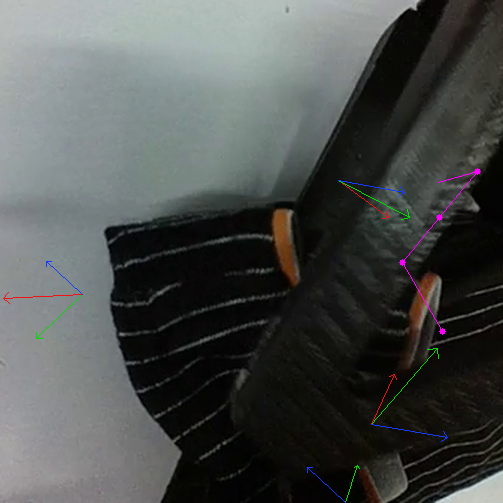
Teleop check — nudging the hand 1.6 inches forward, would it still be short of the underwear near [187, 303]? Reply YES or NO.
NO
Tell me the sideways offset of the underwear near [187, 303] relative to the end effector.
0.4 inches left, approximately.
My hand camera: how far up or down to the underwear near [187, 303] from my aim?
0.9 inches up relative to the gripper axis.
